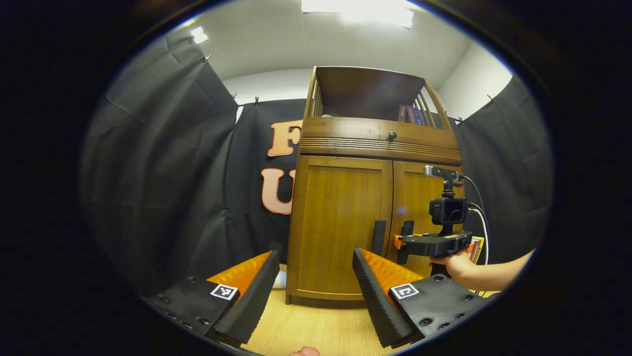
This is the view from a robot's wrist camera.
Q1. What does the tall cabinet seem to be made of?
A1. The cabinet seems to be made of brown wood.

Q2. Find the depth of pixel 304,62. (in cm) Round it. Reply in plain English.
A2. Close to 177 centimeters.

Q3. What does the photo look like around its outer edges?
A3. Black, with a rounded fisheye border

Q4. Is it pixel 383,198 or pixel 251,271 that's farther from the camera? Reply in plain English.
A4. Pixel 383,198 is further away.

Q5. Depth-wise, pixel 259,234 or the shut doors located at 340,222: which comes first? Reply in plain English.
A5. The shut doors located at 340,222 sits closer.

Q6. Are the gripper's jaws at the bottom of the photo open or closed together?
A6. Open

